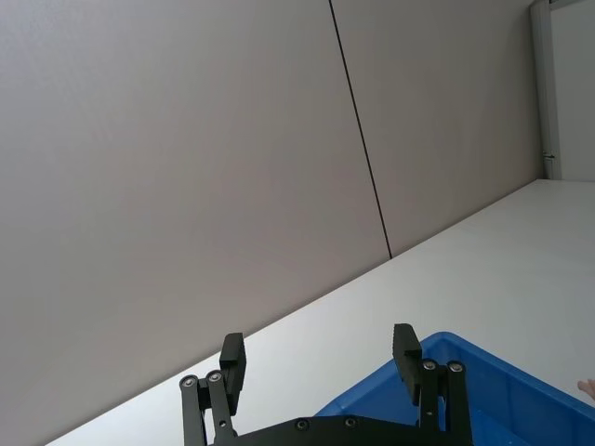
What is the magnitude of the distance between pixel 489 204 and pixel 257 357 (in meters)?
0.557

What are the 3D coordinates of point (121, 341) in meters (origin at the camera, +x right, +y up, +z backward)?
(-0.220, -0.154, -0.450)

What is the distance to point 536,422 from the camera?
0.263 meters

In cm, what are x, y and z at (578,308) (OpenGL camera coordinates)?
(31.3, -10.3, -40.6)

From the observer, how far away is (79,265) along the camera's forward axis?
0.417 metres

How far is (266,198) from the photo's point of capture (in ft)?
1.701

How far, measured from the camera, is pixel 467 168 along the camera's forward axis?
69.6 cm

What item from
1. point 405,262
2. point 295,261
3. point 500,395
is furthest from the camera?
point 405,262

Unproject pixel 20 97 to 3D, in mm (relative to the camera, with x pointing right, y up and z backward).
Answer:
(-294, 127, -383)

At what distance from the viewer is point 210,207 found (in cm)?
48.2

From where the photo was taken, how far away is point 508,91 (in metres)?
0.705

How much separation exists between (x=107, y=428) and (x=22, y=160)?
31.8 cm

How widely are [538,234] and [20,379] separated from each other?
28.92 inches

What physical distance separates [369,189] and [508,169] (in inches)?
13.84

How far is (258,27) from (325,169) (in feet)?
0.711

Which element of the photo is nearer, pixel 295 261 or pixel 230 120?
pixel 230 120

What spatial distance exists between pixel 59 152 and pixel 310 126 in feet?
1.048

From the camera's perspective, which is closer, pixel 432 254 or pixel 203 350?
pixel 203 350

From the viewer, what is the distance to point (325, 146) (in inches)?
21.78

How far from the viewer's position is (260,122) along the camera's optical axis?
504 millimetres

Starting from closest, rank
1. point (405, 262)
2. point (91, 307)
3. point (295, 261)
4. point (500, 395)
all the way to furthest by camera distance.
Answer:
point (500, 395)
point (91, 307)
point (295, 261)
point (405, 262)

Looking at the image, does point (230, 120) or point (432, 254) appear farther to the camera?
point (432, 254)

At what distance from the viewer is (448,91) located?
2.108 ft
